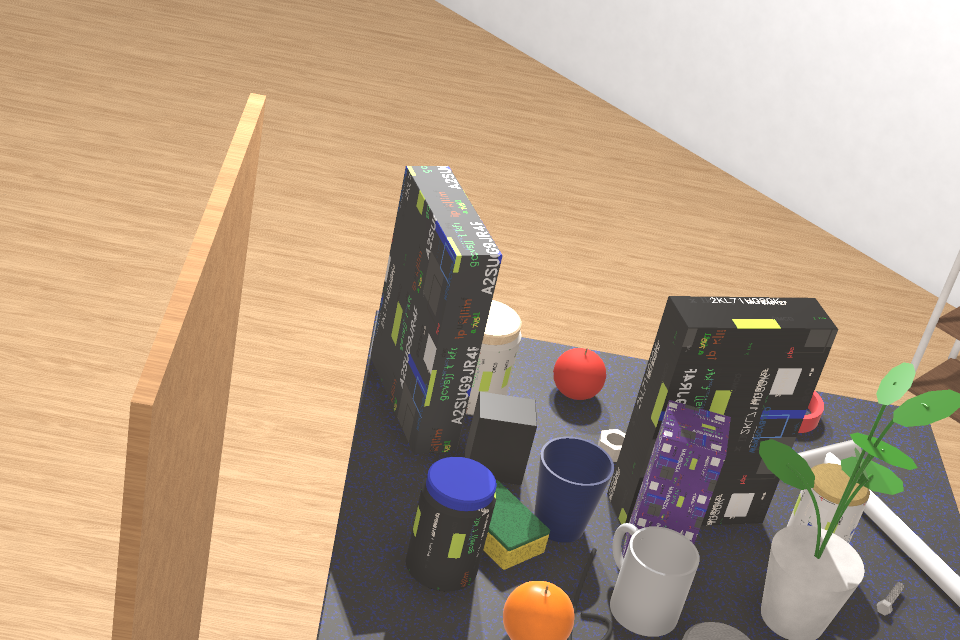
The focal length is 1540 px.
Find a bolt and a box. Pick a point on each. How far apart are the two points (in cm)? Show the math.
Bolt: at (889, 600), depth ≈ 178.7 cm
Box: at (434, 307), depth ≈ 177.2 cm
Offset in the image plane ≈ 62.8 cm
Depth offset = 178.7 - 177.2 = 1.5 cm
Straight-line distance = √(offset in the image plane² + depth offset²) = √(62.8² + 1.5²) = 62.8 cm
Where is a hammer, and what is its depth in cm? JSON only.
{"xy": [892, 523], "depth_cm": 188.9}
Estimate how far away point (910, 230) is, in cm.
435.2
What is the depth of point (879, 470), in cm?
168.6
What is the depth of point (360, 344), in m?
3.634
